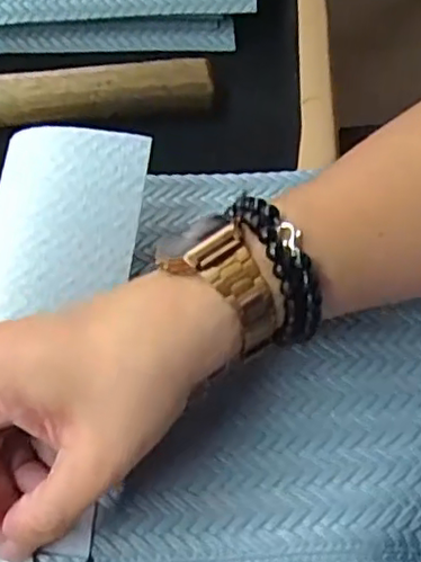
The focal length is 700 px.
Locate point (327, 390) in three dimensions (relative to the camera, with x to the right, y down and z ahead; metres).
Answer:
(0.051, 0.049, 0.319)

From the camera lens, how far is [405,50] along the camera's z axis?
0.937 meters

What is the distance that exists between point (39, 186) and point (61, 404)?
0.380 ft

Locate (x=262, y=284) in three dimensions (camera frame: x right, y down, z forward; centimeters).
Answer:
(1.9, 0.1, 26.6)

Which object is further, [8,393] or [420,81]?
[420,81]

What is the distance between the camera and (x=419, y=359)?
1.081ft

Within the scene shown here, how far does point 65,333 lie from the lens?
253mm

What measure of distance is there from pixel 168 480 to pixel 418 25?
0.795 metres

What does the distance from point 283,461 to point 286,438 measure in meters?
0.010

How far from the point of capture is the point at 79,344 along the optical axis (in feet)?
0.820

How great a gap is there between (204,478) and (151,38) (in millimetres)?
287

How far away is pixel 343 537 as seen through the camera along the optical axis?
10.93 inches

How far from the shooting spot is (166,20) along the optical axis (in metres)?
0.437

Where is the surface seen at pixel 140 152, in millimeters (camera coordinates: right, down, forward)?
(-33, -60, 323)

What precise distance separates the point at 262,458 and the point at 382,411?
5.8cm

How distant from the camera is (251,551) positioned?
276 mm

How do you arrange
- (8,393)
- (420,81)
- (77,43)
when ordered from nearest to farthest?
1. (8,393)
2. (77,43)
3. (420,81)

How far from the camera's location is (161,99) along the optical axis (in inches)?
15.99

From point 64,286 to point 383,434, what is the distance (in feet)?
0.502

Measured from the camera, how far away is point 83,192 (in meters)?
0.314

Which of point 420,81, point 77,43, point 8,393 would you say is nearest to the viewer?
point 8,393
